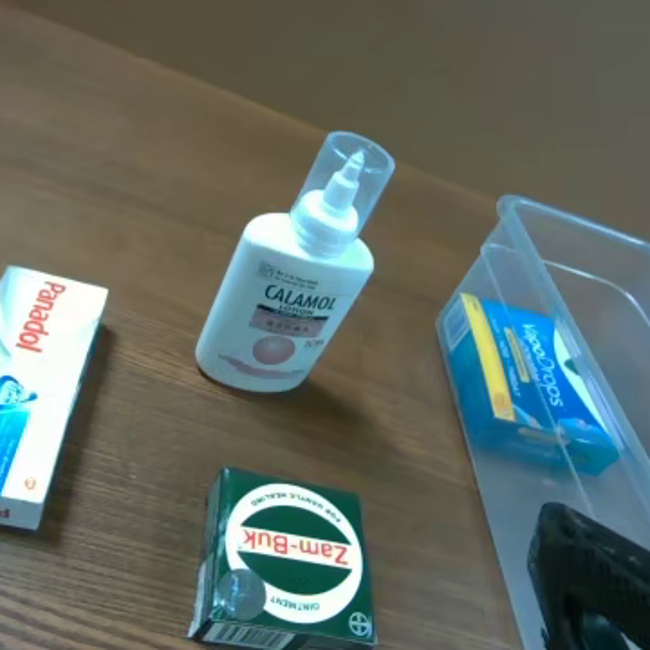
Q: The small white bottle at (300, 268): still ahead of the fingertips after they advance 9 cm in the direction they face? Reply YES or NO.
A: YES
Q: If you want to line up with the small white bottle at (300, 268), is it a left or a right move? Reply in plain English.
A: Aligning the TCP with the small white bottle at (300, 268) requires a shift to the right.
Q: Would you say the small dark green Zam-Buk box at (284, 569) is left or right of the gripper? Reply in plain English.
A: To line up with the small dark green Zam-Buk box at (284, 569), the gripper must shift right.
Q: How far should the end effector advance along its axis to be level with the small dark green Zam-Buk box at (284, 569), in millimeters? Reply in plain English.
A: Measured along the approach axis, the fingertips are short of the small dark green Zam-Buk box at (284, 569) by 87 mm.
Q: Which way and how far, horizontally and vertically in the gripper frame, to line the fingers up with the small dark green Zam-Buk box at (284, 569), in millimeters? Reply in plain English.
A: Aligning the claw with the small dark green Zam-Buk box at (284, 569) in the end effector's frame takes 13 mm to the right and 107 mm down.
